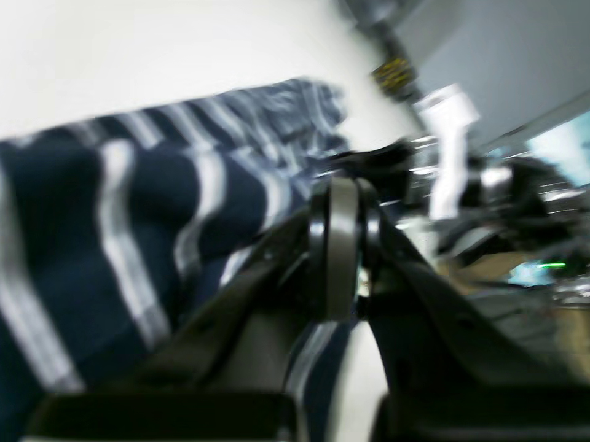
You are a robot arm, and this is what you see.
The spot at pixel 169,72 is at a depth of twenty-six centimetres.
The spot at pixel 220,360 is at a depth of six centimetres.
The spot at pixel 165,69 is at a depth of twenty-six centimetres.
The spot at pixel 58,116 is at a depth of eighteen centimetres.
